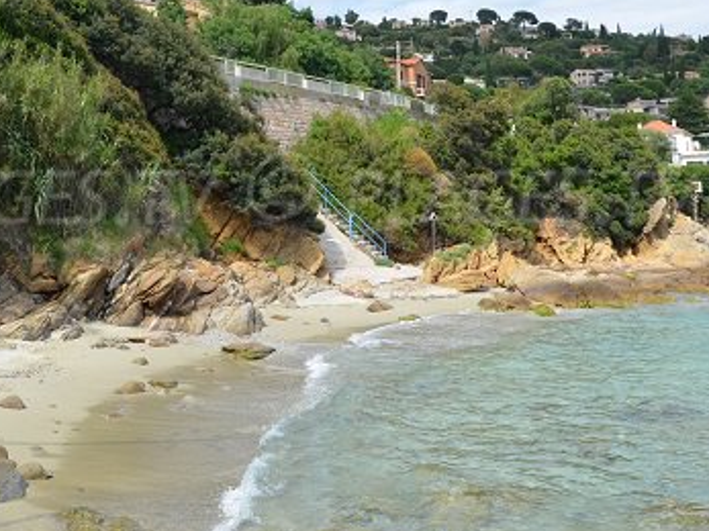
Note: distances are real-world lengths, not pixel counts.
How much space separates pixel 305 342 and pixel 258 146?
8947 mm

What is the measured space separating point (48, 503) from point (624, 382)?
372 inches

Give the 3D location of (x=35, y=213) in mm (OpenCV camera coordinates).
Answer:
(-6250, -1024, 17681)

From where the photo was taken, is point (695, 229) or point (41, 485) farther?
point (695, 229)

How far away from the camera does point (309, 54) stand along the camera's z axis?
44456 mm

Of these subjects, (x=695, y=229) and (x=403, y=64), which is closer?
(x=695, y=229)

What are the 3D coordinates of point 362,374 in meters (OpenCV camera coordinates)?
(0.13, 1.74, 14.60)

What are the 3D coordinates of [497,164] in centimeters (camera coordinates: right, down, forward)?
(593, -420, 3759)

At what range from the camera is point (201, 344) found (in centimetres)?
1674

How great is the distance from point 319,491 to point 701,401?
679 cm

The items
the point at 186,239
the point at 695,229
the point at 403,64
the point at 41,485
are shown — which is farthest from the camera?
the point at 403,64

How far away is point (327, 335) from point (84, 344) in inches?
214

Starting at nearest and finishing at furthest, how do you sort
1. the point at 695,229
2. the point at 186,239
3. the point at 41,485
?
the point at 41,485 < the point at 186,239 < the point at 695,229

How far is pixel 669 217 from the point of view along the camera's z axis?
48533 millimetres

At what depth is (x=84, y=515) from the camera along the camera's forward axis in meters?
7.22

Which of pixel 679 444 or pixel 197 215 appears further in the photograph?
pixel 197 215

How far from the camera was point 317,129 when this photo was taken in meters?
33.7

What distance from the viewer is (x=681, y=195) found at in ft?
198

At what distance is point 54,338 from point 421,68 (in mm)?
62383

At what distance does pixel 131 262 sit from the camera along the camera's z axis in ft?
62.5

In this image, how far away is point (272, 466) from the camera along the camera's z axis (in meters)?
9.35

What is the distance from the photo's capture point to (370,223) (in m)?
31.7

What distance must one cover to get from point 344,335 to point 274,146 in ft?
31.6
